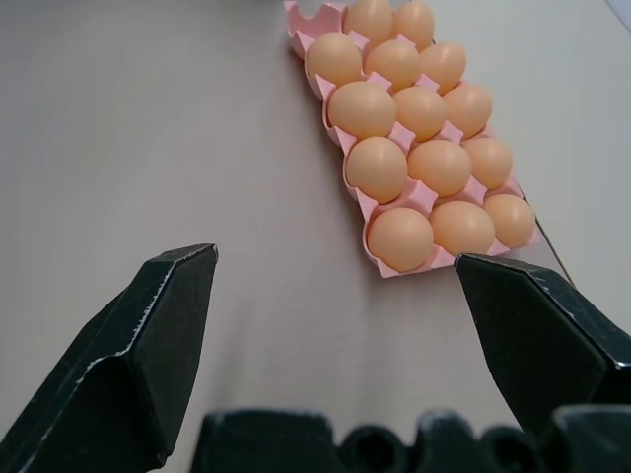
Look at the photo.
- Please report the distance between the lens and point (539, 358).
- 7.0 centimetres
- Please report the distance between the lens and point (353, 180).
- 24.1 centimetres
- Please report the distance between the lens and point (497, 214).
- 26.0 centimetres
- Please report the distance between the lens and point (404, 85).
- 28.6 centimetres
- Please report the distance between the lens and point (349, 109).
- 24.8 centimetres
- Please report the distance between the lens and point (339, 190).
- 27.2 centimetres
